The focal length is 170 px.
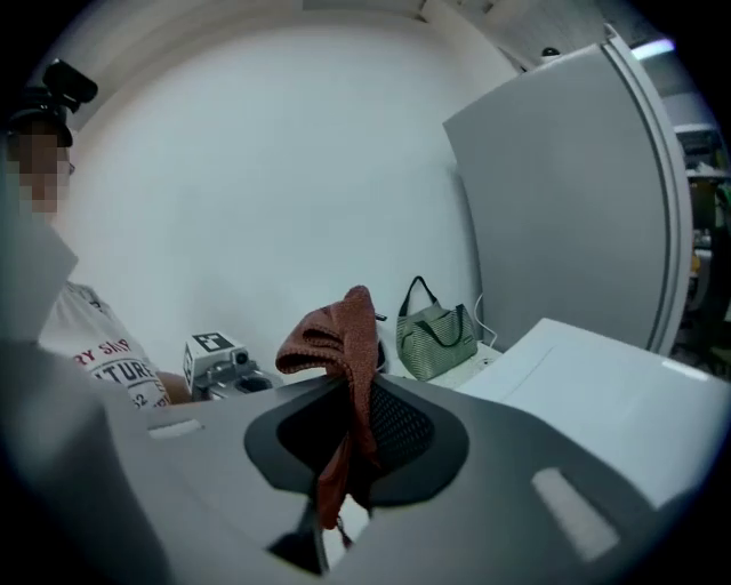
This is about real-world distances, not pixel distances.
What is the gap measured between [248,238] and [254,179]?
0.584 ft

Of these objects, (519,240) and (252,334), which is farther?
(252,334)

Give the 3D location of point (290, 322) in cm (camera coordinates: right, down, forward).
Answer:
(-22.0, 10.0, 48.9)

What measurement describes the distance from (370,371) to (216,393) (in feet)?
0.699

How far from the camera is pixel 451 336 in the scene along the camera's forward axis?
0.459m

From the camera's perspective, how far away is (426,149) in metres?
0.511

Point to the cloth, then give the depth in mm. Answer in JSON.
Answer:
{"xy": [344, 337], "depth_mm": 101}

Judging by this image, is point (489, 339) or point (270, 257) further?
point (489, 339)

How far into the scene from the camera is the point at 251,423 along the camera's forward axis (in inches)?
1.87

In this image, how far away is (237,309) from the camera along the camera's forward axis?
44.8cm

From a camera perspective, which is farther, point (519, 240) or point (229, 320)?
point (229, 320)

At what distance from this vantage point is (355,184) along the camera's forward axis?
47.9cm

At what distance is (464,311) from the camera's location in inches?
18.73

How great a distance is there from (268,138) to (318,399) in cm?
67.3

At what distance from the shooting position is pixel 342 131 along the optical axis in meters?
0.442

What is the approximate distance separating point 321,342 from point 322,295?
41.1 centimetres

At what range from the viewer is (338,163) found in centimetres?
45.8

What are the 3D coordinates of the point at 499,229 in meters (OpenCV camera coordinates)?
(0.371, -0.165, 0.387)
